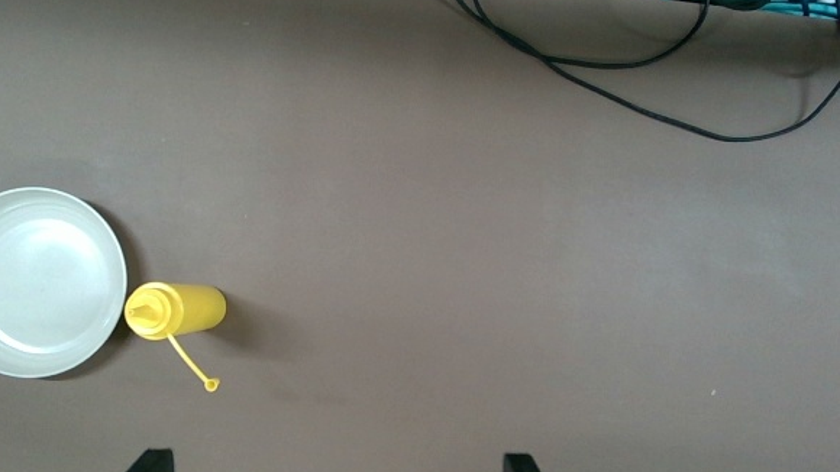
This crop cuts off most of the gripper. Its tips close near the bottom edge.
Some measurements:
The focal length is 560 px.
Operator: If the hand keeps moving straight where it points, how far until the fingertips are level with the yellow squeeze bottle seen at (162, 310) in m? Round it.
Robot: 0.29 m
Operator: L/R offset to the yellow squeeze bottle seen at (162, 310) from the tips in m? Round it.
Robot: left 0.16 m
